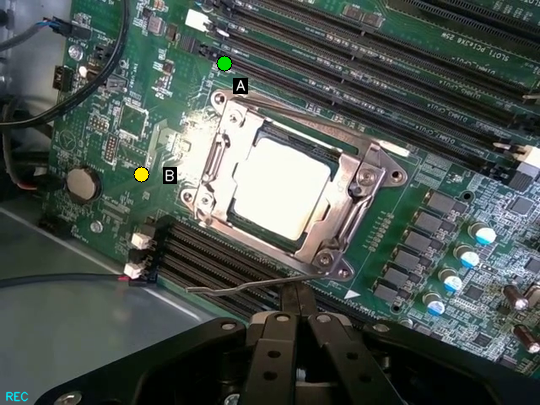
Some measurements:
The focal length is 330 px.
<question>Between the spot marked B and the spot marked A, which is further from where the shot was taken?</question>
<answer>the spot marked B</answer>
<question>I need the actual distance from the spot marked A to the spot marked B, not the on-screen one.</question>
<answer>7.9 cm</answer>
